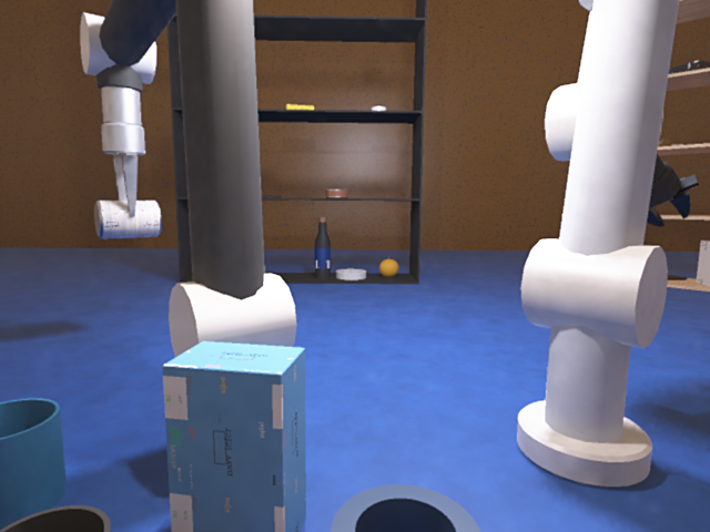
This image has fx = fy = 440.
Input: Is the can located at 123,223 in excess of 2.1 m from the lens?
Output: No
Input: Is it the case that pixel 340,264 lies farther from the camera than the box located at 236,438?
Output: Yes
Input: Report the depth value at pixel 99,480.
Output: The camera is 0.464 m from pixel 99,480.
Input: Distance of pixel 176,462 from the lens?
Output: Roughly 0.356 m.
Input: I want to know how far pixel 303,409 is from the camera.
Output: Approximately 0.392 m.
